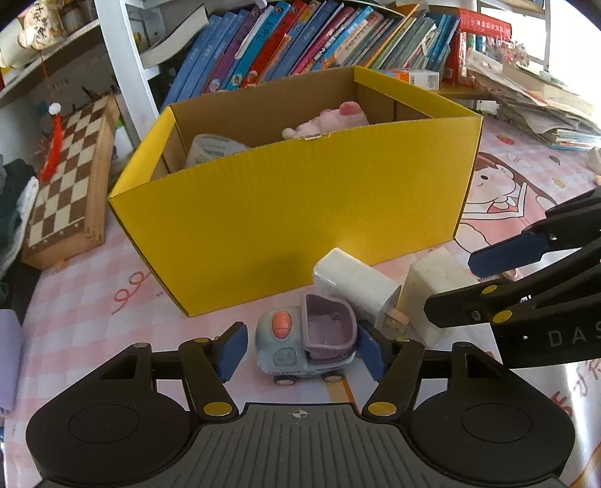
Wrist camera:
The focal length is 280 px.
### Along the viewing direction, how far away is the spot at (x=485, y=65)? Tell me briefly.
About 0.408 m.

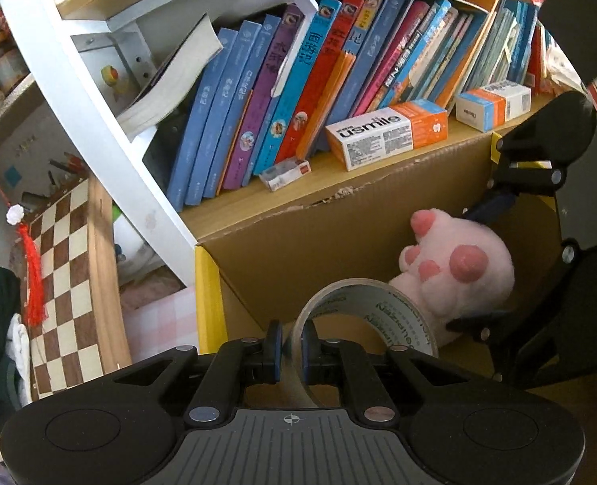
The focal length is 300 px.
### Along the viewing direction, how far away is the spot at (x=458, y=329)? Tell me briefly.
About 0.156 m.

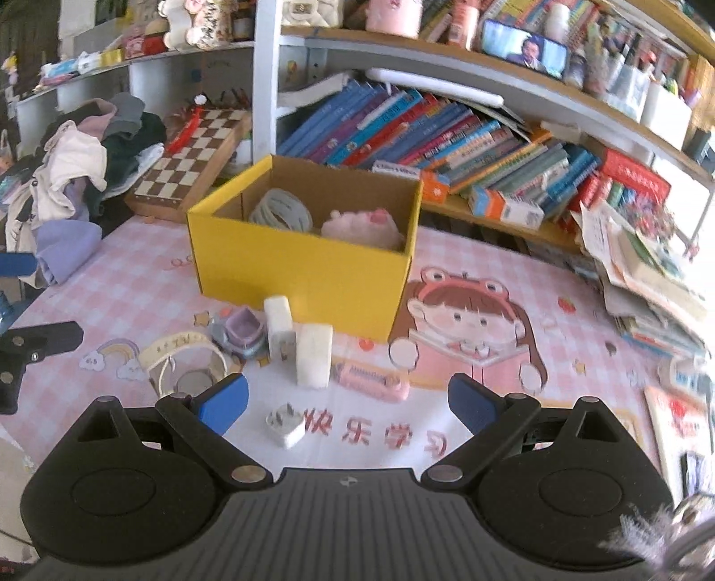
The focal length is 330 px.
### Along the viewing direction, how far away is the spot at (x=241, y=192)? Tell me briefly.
About 0.418 m.

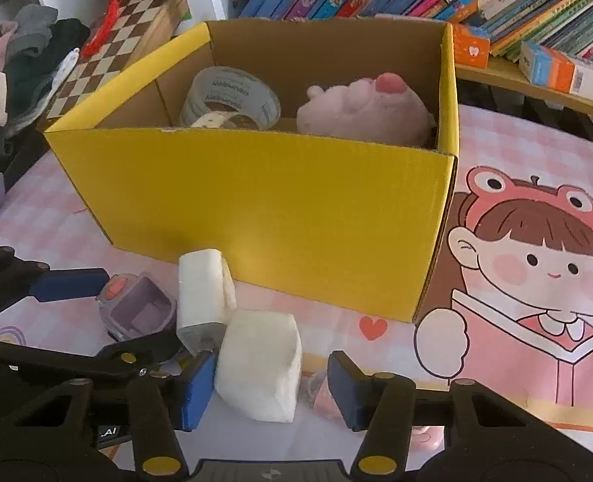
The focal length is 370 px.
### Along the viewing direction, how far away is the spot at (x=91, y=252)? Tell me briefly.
About 0.279 m.

